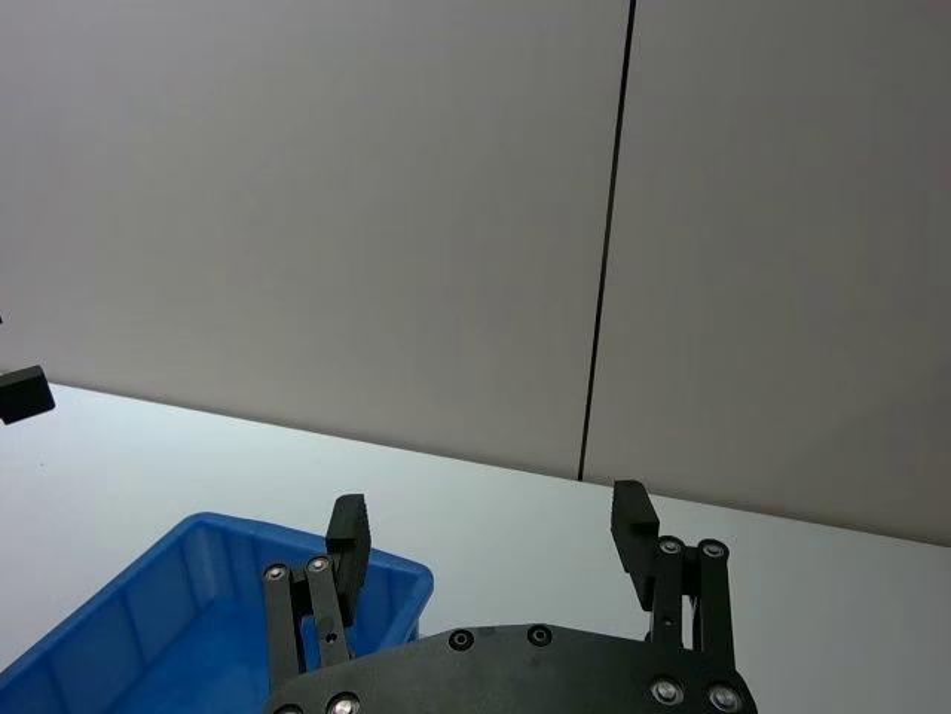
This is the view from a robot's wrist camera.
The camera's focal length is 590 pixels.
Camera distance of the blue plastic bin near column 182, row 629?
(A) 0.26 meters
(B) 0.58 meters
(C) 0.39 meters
C
